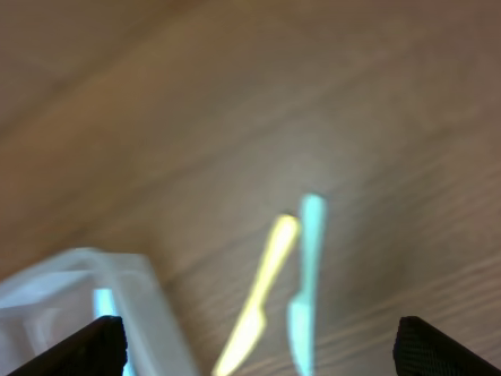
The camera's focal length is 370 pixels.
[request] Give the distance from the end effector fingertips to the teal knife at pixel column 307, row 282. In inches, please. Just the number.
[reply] 10.6
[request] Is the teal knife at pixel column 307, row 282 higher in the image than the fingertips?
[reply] yes
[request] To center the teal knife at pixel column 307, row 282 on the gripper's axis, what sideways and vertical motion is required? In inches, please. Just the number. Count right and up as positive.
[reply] (2.0, -5.8)
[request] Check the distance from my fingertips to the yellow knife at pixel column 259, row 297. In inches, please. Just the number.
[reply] 10.9
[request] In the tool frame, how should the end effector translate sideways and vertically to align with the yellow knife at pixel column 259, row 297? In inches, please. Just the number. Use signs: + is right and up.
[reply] (0.2, -6.5)
